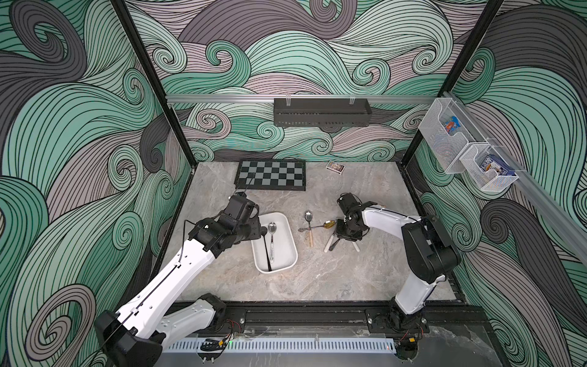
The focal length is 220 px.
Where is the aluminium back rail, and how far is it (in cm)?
(302, 97), 95.4 cm
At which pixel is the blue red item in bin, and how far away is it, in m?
(451, 126), 0.851 m
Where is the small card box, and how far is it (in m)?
(338, 168), 1.199 m
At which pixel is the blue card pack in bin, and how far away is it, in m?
(489, 161), 0.686 m
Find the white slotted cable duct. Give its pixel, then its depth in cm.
(223, 345), 71.8 cm
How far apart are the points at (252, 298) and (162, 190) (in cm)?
60.3
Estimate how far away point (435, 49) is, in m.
0.834
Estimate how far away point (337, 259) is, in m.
0.893
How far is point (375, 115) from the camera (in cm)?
106.7
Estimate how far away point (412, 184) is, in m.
1.208
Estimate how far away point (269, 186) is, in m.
1.108
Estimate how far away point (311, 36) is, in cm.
80.5
